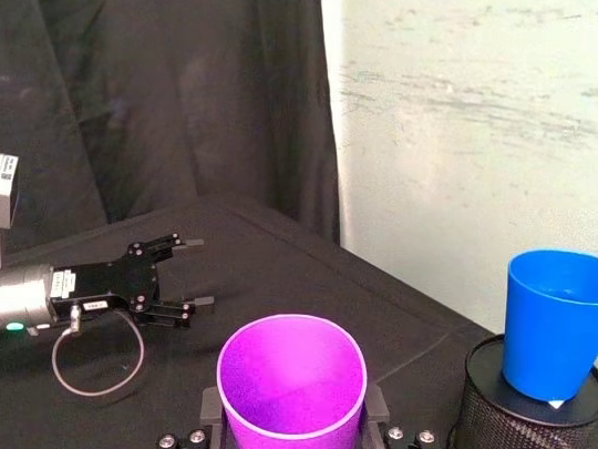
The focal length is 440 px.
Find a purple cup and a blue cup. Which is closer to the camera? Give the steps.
Purple cup: at (292, 406), depth: about 18.2 cm
Blue cup: at (556, 323), depth: about 23.8 cm
Depths: 18.2 < 23.8
Answer: purple cup
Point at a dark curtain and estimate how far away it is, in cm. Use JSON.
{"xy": [129, 105], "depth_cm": 76.4}
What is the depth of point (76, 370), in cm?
47.9
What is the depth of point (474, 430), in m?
0.302
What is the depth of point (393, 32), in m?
0.773
